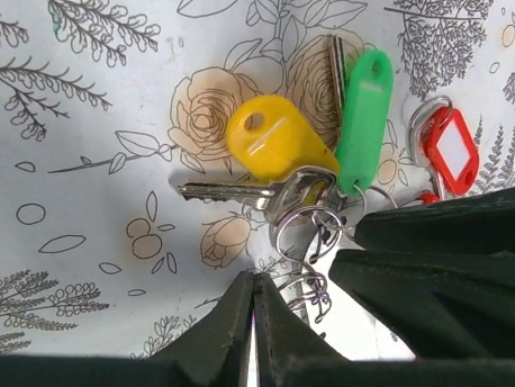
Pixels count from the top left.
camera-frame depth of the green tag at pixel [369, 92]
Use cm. 14.4 cm.
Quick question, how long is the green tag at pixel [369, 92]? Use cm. 4.7 cm.
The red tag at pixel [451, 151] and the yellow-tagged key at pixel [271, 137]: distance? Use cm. 9.8 cm.
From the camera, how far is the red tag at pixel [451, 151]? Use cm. 18.3 cm.
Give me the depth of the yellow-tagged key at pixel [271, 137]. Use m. 0.124 m.
